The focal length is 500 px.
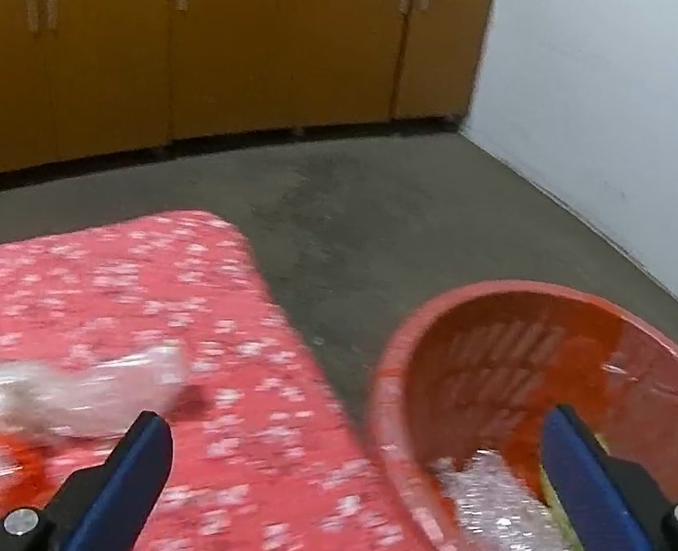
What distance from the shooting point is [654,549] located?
2.29 inches

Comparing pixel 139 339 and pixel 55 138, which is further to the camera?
pixel 55 138

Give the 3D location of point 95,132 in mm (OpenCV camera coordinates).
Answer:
(-741, -434, 1363)

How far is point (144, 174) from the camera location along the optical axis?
1.462 meters

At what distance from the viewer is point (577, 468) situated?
0.280 ft

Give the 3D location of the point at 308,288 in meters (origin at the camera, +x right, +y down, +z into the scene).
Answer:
(-0.068, 0.028, 1.122)

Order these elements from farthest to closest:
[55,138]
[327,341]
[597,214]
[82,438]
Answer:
1. [597,214]
2. [55,138]
3. [327,341]
4. [82,438]

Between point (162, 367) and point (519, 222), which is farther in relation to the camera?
point (519, 222)

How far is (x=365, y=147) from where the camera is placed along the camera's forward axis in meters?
1.758

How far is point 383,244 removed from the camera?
129.4 centimetres

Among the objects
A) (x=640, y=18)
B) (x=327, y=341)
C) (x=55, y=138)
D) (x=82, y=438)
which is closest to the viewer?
(x=82, y=438)

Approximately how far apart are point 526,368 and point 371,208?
1050 mm

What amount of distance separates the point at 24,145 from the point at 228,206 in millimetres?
684

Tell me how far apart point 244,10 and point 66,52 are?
53.9cm

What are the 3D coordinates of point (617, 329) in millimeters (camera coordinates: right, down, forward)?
(229, 45, 367)

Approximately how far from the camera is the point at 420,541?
210 millimetres

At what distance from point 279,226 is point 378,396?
3.524 feet

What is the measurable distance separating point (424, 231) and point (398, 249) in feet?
0.428

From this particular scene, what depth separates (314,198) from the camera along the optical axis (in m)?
1.446

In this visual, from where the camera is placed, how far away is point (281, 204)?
1.399m

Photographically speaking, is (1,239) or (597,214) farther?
(597,214)

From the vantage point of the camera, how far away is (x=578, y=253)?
136.8cm

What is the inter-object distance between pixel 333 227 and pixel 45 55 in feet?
3.194
